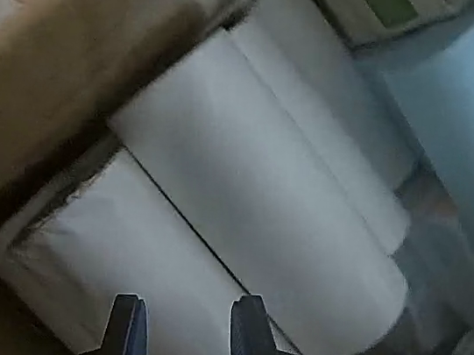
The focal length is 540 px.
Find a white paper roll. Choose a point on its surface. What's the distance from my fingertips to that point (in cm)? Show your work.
Where the fingertips would meet: at (196, 316), depth ~ 13.1 cm
White paper roll: at (214, 139), depth ~ 14.6 cm
Forward = object depth - fingertip depth = 14.6 - 13.1 = 1.5 cm
Right of the fingertips ~ 0.5 cm
Down from the fingertips ~ -4.5 cm
Straight-line distance = sqrt(forward**2 + right**2 + down**2) = sqrt(1.5**2 + 0.5**2 + (-4.5)**2) = 4.8 cm
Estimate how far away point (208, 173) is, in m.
0.150
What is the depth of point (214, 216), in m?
0.155
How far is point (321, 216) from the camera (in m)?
0.154
